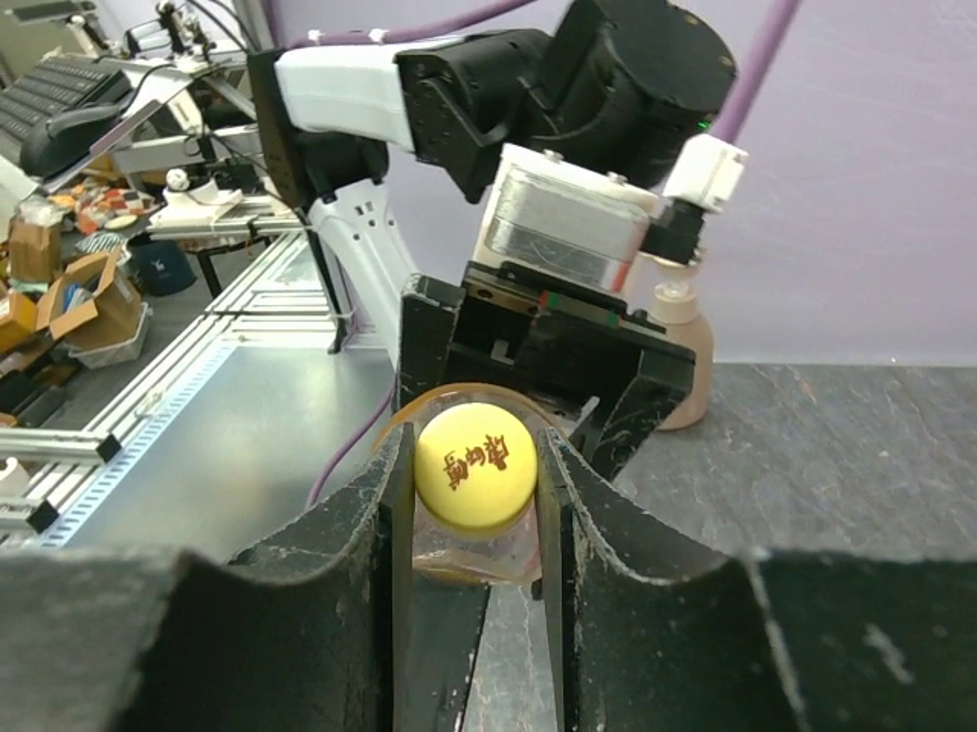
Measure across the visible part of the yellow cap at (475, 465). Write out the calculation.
True size ≈ 2.9 cm
Endpoints: (475, 403), (475, 532)
Size in pixels = 532 - 403 = 129 px
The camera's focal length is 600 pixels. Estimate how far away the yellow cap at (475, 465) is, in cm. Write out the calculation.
Depth = focal length · true size / size in pixels = 600 · 2.9 / 129 = 13.5 cm
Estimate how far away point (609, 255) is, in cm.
16.6
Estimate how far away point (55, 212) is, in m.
2.803
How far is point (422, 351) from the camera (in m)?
0.223
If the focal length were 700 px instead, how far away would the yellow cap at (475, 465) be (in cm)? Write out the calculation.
Depth = focal length · true size / size in pixels = 700 · 2.9 / 129 = 15.7 cm
